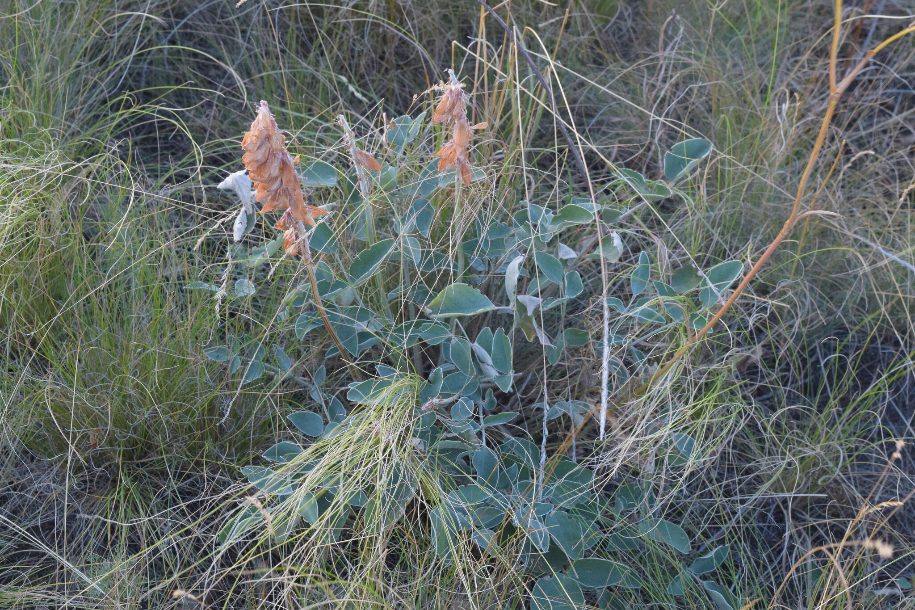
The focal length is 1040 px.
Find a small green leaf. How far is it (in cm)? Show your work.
Pixel: (602, 574)
Opposite edges: (568, 570), (638, 580)
Size in pixels = sqrt((638 - 568)^2 + (580 - 570)^2) = 71 px
Physical size: about 4.6 cm
Distance from the camera = focal length * physical size / size in pixels = 1040 * 4.6 / 71 = 67.4 cm
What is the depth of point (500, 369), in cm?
69.1
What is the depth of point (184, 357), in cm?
73.6
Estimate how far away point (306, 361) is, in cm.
77.5
